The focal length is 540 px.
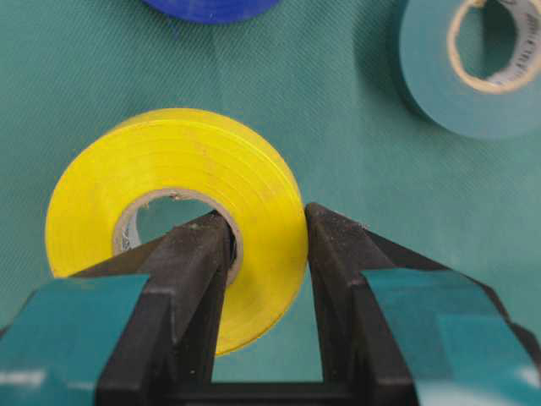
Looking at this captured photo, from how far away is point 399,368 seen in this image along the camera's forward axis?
7.1 centimetres

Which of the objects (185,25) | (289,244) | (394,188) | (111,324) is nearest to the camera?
(111,324)

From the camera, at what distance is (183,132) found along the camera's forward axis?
132 mm

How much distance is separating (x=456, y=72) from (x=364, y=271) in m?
0.12

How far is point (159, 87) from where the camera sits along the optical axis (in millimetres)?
204

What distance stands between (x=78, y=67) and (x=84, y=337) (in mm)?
151

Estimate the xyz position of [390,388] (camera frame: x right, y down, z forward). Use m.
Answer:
(0.016, 0.024, 0.069)

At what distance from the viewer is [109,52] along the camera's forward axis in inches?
7.84

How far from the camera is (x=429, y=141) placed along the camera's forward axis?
0.21 meters

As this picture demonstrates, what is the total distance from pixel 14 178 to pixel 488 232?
194mm

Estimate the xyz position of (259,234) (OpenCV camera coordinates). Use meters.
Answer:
(-0.001, 0.009, 0.144)

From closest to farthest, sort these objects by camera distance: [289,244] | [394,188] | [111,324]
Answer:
[111,324] < [289,244] < [394,188]

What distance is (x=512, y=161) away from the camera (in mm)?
219

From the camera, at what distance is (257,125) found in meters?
0.21

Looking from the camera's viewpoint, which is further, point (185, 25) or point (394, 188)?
point (394, 188)

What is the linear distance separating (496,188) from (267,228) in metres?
0.12

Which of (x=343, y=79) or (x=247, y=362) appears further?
(x=247, y=362)

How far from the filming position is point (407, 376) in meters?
0.07

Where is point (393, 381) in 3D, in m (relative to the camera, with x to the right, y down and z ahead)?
(0.017, 0.023, 0.069)

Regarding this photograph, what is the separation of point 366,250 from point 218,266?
0.04 m

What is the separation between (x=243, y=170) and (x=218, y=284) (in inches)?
1.15

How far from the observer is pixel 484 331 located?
7.4 centimetres

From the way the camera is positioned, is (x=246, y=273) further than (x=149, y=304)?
Yes
